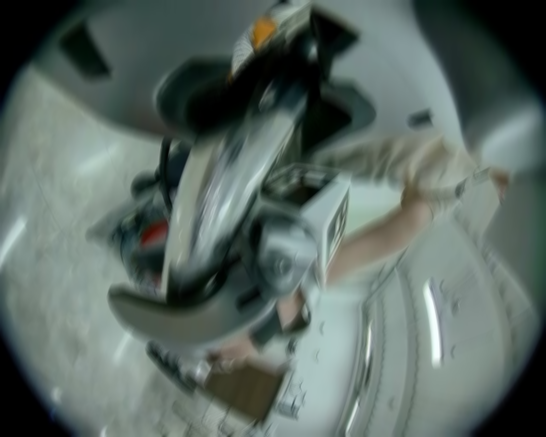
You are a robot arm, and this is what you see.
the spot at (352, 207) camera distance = 2.04 meters
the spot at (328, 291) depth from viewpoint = 3.93 meters
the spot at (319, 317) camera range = 4.34 meters
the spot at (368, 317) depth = 3.55 meters
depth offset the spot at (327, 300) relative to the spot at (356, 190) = 2.59 meters
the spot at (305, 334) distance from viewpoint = 3.99 meters
